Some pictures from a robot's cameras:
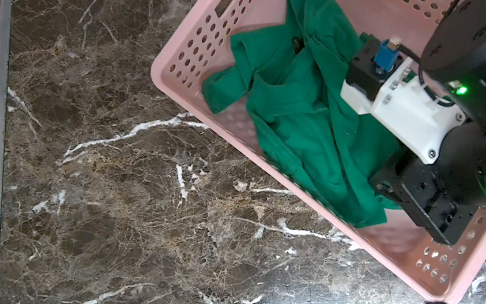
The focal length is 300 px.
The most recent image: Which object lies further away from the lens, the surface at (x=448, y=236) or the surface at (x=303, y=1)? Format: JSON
{"result": "surface at (x=303, y=1)"}

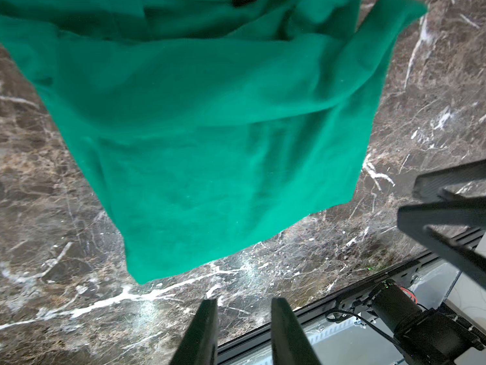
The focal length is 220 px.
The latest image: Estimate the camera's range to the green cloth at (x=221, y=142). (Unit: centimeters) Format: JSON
{"result_cm": 16.6}

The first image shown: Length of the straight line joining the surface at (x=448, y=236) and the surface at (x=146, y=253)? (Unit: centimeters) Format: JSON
{"result_cm": 31.4}

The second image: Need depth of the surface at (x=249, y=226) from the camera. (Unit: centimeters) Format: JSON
{"result_cm": 19.1}

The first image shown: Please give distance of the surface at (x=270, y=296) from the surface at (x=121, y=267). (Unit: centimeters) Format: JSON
{"result_cm": 17.6}

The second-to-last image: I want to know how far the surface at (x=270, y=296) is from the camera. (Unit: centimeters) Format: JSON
{"result_cm": 33.7}

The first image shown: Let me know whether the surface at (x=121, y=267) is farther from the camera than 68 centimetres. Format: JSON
{"result": false}

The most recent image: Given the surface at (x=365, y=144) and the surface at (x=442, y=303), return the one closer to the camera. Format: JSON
{"result": "surface at (x=365, y=144)"}

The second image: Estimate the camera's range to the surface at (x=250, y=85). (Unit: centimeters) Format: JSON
{"result_cm": 12.2}

